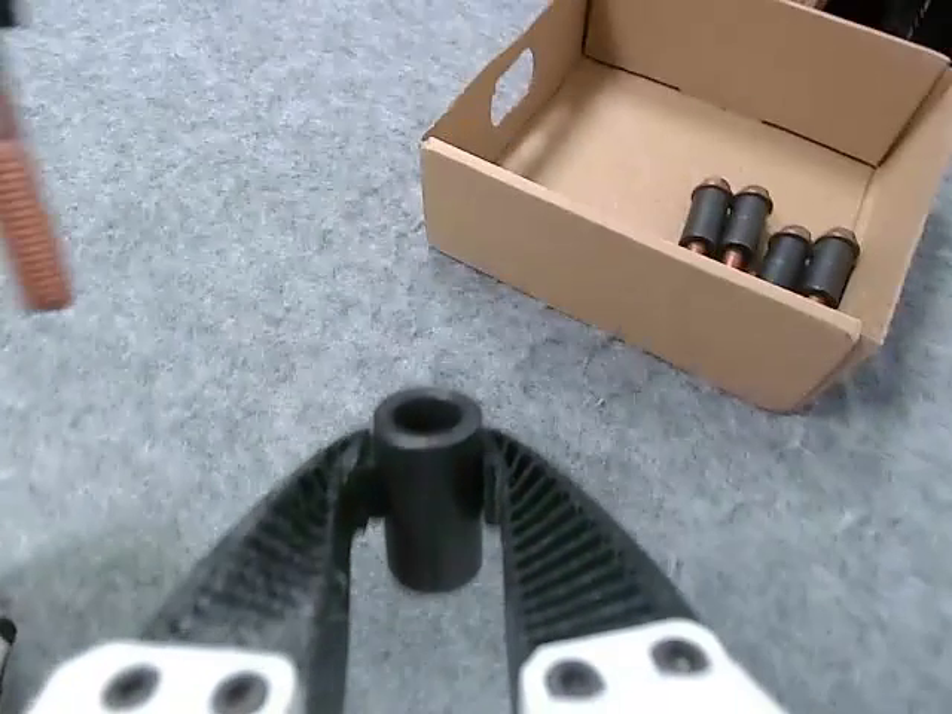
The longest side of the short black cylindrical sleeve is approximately 3.9 cm.
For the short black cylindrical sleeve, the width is 1.9 cm.
